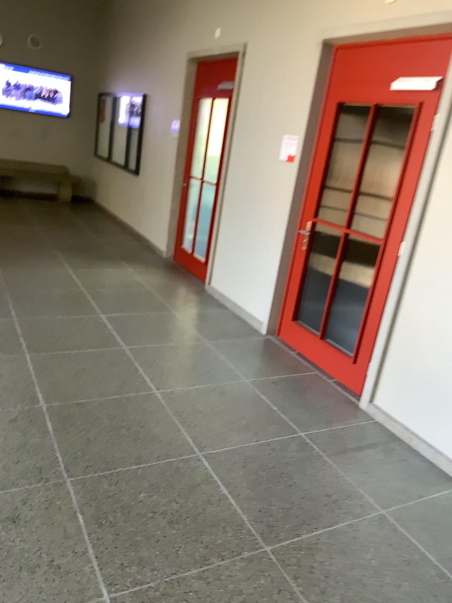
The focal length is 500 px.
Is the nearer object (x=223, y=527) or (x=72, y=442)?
(x=223, y=527)

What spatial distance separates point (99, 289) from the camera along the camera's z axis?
4.78 meters

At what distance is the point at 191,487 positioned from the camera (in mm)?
2375

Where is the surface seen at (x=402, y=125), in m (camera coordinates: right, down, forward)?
(1.25, -1.19, 3.52)

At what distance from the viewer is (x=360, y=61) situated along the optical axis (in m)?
3.57

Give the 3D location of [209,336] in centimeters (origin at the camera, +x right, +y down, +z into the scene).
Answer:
(-13, 35, 415)

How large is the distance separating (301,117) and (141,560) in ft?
10.9

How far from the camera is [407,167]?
3.17 metres

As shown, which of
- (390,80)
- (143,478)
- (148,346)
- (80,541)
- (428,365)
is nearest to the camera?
(80,541)

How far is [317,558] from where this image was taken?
2.09 m

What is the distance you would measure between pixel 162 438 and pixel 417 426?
61.3 inches

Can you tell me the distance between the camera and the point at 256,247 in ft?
15.3

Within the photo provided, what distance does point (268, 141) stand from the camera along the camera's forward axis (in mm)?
4488

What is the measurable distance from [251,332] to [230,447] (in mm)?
1779

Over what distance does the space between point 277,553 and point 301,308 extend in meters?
2.41

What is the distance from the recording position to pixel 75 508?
2133mm

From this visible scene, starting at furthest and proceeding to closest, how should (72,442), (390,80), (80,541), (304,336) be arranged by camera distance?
(304,336) > (390,80) > (72,442) > (80,541)

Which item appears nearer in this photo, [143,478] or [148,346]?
[143,478]

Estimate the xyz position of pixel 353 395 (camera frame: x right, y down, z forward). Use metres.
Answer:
(0.91, 0.71, 3.54)

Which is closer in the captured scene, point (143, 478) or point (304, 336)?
point (143, 478)

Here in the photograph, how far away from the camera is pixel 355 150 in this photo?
3801 mm

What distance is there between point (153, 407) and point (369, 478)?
50.4 inches

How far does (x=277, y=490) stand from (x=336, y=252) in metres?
1.92
